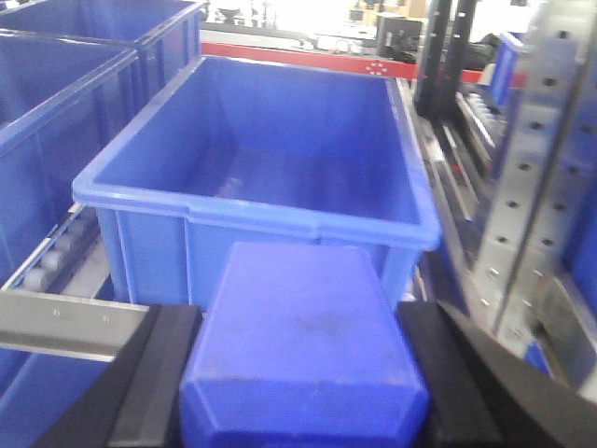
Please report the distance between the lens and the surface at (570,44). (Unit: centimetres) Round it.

About 48 centimetres.

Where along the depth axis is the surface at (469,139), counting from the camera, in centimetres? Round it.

About 103 centimetres.

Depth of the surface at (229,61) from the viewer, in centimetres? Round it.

About 82 centimetres.

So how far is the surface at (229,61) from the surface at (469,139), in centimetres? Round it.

About 55 centimetres.

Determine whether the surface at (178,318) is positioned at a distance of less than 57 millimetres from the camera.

No.

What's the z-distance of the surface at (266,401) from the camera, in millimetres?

About 74 millimetres.

